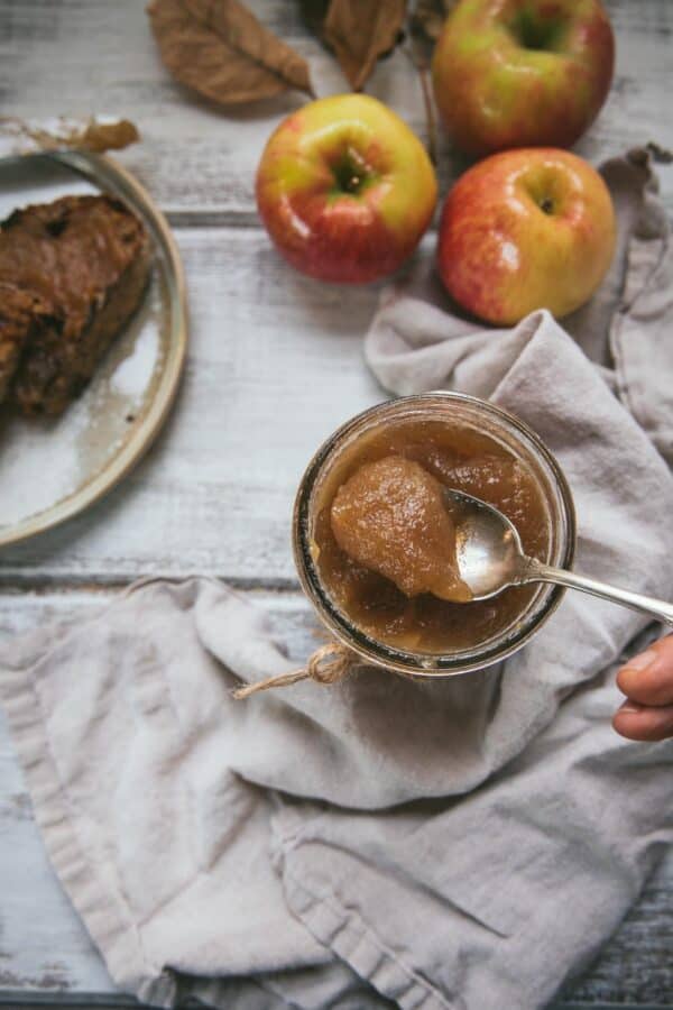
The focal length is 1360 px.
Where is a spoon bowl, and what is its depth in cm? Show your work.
Location: (485, 545)
Endpoints: (462, 492), (501, 590)
Size in the image = √((501 - 462)² + (590 - 492)²) = 105 px
Real size ≈ 3.4 cm
Depth = focal length × real size / size in the image = 1360 × 3.4 / 105 = 44.0 cm
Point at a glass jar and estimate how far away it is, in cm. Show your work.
Location: (515, 448)
Endpoints: (380, 666), (488, 403)
Size in the image = √((488 - 380)² + (666 - 403)²) = 284 px
Real size ≈ 9.1 cm
Depth = focal length × real size / size in the image = 1360 × 9.1 / 284 = 43.6 cm
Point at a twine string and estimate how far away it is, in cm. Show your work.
Location: (313, 670)
Endpoints: (233, 696), (356, 655)
Size in the image = √((356 - 233)² + (696 - 655)²) = 130 px
Real size ≈ 4.3 cm
Depth = focal length × real size / size in the image = 1360 × 4.3 / 130 = 45.0 cm
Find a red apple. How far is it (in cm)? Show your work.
Location: (344, 189)
Endpoints: (329, 99), (362, 281)
Size in the image = √((362 - 329)² + (281 - 99)²) = 185 px
Real size ≈ 6.9 cm
Depth = focal length × real size / size in the image = 1360 × 6.9 / 185 = 50.7 cm
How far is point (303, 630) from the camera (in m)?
0.533
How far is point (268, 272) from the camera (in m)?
0.551
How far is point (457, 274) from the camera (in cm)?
51.1
